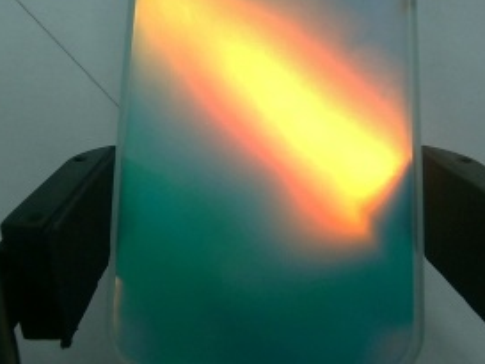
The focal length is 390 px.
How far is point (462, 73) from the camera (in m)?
0.13
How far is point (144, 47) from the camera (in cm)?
8.3
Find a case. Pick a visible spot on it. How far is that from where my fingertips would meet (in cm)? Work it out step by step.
Where the fingertips would meet: pixel (259, 173), depth ≈ 11.2 cm
Case: pixel (265, 116), depth ≈ 8.2 cm
Forward = object depth - fingertip depth = 8.2 - 11.2 = -3.0 cm
Right of the fingertips ≈ -0.1 cm
Down from the fingertips ≈ -1.4 cm
Straight-line distance = √(forward² + right² + down²) = √((-3.0)² + (-0.1)² + (-1.4)²) = 3.3 cm
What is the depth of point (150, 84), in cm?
8.2
